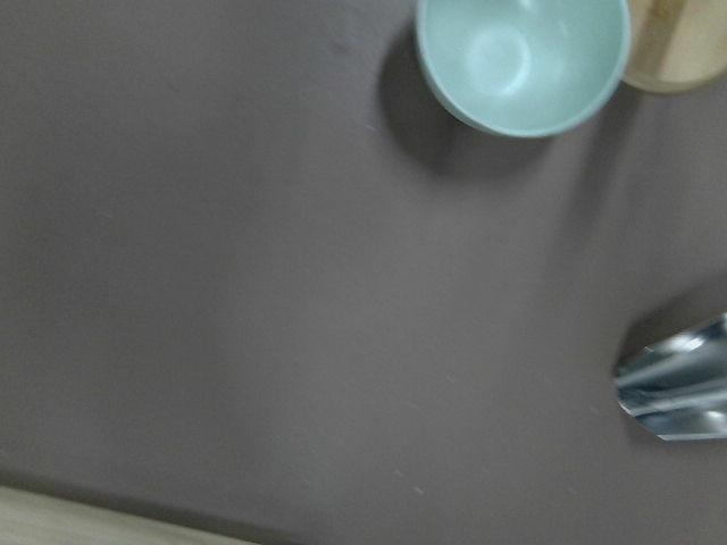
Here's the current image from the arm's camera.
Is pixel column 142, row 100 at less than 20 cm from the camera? no
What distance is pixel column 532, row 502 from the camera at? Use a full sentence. The distance between the lens and pixel column 532, row 502 is 39 cm.
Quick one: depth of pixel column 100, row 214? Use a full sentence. Along the camera's viewing axis, pixel column 100, row 214 is 34 cm out.
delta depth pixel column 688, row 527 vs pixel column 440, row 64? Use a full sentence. Along the optical axis, pixel column 688, row 527 lies beyond pixel column 440, row 64 by 6 cm.
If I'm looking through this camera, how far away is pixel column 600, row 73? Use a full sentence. The estimated depth of pixel column 600, row 73 from the camera is 33 cm.
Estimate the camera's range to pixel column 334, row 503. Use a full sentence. The camera's distance to pixel column 334, row 503 comes out to 37 cm.
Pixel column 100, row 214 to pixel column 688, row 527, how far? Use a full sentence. The actual distance between pixel column 100, row 214 and pixel column 688, row 527 is close to 49 cm.
